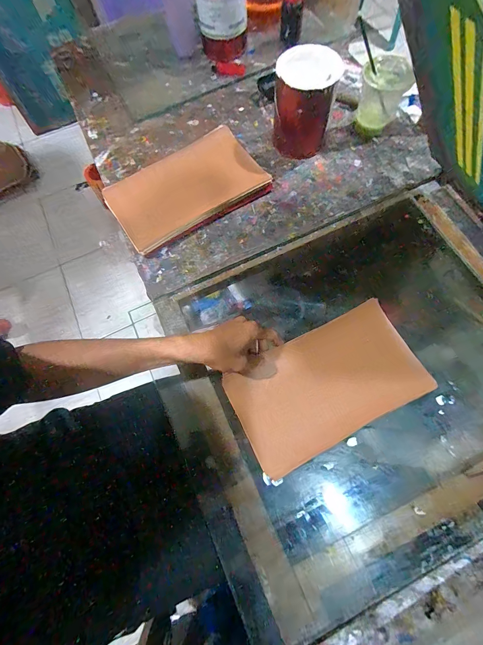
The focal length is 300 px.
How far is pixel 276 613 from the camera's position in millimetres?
372

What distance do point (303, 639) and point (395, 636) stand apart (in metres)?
0.108

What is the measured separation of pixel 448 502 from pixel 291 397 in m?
0.247

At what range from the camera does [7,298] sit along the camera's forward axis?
1175 mm

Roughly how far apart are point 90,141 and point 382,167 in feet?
2.003

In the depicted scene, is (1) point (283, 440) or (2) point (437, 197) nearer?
(1) point (283, 440)

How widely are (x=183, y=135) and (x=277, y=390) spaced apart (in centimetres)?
57.1

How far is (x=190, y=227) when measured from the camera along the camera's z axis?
21.74 inches

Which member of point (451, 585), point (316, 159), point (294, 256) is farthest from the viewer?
point (316, 159)

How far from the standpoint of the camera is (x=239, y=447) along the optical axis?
17.51 inches

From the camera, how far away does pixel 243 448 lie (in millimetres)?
442

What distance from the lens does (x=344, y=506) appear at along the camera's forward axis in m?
0.406

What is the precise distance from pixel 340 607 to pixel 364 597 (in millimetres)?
32

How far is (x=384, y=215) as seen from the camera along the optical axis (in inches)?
21.92

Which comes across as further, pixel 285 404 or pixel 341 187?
pixel 341 187

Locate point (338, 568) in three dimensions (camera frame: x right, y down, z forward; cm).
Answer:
(12.3, 31.2, 38.0)

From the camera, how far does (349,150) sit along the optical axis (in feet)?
1.968

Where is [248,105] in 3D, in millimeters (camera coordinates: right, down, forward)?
(16, -475, 653)

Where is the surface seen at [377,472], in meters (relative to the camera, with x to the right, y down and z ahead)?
(0.191, 0.210, 0.418)

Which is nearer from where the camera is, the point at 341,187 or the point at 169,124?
the point at 341,187

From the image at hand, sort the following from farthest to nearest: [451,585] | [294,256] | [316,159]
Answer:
1. [316,159]
2. [294,256]
3. [451,585]

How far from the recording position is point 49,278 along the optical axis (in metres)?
1.194

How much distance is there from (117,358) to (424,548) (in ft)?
1.526
